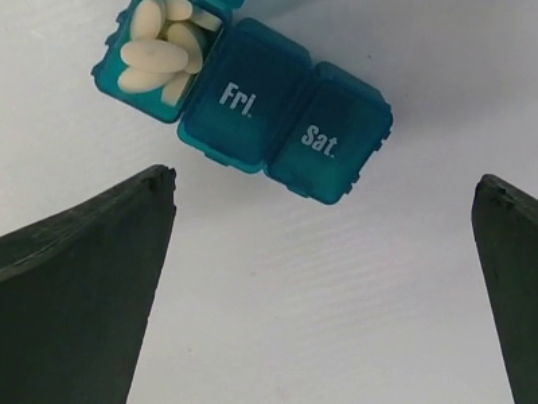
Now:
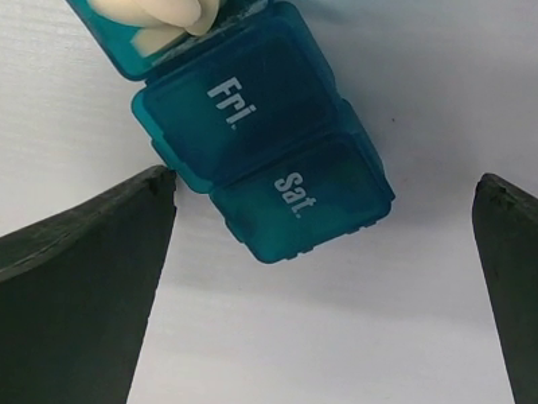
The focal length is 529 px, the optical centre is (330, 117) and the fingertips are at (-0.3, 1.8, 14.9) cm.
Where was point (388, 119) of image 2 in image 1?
[364, 58]
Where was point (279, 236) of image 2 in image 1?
[330, 178]
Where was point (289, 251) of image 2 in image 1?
[343, 185]
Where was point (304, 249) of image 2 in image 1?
[353, 179]
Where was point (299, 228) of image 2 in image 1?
[339, 164]
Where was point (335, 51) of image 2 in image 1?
[298, 33]
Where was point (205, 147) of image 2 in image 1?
[242, 140]
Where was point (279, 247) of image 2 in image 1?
[334, 186]
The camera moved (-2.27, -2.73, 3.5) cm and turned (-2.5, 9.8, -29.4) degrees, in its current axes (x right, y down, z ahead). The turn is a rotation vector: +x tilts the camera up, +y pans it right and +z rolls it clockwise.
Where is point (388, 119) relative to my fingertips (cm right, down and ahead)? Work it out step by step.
Match in image 1: (364, 58)
Lens distortion: small
With the camera's turn undone = (364, 58) rotated by (2.5, -9.8, 29.4) degrees = (308, 37)
Shift in y = 37 - 119 = -82 px
Pixels from centre = 37 - 117 = -80 px
Depth = (focal length * move down - pixels from centre * move ahead) / shift = (529 * (-2.73) - (-80) * 3.5) / (-82) = (-1444.17 - (-280)) / (-82) = -1164.17 / (-82) = 14.2 cm
Right of the camera = (x - centre x) * depth / focal length = (388 - 330) * 14.2 / 529 = 1.6 cm
Down from the camera = (y - centre y) * depth / focal length = (119 - 117) * 14.2 / 529 = 0.1 cm
Offset = (right, down, depth) - fingertips = (1.6, 0.1, 14.2) - (-0.3, 1.8, 14.9) = (1.9, -1.7, -0.7) cm
Between the fingers? maybe
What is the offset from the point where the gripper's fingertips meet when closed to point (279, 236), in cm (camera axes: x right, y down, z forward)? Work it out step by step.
Match in image 1: (330, 178)
Lens distortion: small
With the camera's turn undone = (330, 178) rotated by (2.5, -9.8, 29.4) degrees = (218, 126)
Shift in y = 126 - 236 = -110 px
Pixels from centre = 126 - 117 = 9 px
Depth = (focal length * move down - pixels from centre * move ahead) / shift = (529 * (-2.73) - 9 * 3.5) / (-110) = (-1444.17 - 31.5) / (-110) = -1475.67 / (-110) = 13.4 cm
Right of the camera = (x - centre x) * depth / focal length = (279 - 330) * 13.4 / 529 = -1.3 cm
Down from the camera = (y - centre y) * depth / focal length = (236 - 117) * 13.4 / 529 = 3.0 cm
Offset = (right, down, depth) - fingertips = (-1.3, 3.0, 13.4) - (-0.3, 1.8, 14.9) = (-1.0, 1.2, -1.5) cm
Between the fingers? yes
